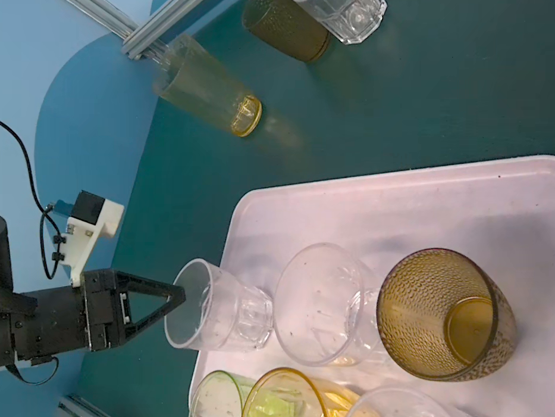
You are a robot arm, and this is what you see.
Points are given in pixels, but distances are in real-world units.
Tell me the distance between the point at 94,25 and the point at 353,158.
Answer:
~71.0 cm
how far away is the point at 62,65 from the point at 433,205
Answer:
~78.2 cm
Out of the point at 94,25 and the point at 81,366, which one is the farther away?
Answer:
the point at 94,25
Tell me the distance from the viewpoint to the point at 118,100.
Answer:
~87.5 cm
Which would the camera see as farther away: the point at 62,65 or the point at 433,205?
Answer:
the point at 62,65
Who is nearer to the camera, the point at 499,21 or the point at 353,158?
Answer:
the point at 499,21
